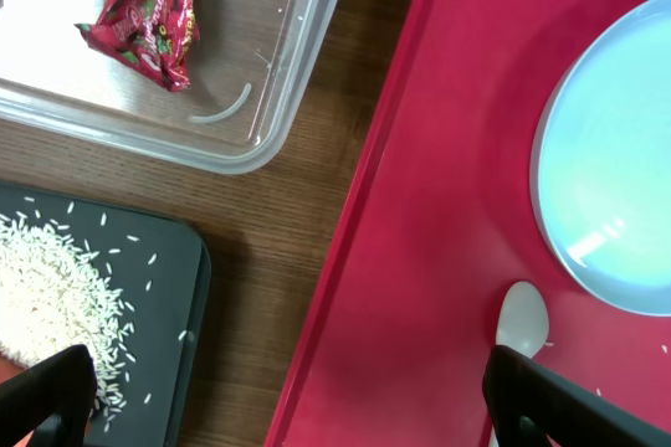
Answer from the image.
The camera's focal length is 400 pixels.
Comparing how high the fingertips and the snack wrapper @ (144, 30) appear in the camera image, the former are lower.
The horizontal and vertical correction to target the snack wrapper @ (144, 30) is 6.6 cm to the left and 7.1 cm up.
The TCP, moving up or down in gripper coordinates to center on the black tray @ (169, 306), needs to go 7.4 cm down.
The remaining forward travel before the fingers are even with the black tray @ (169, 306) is 11.9 cm.
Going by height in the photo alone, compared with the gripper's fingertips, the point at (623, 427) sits lower.
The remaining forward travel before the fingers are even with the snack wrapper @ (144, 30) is 13.0 cm.
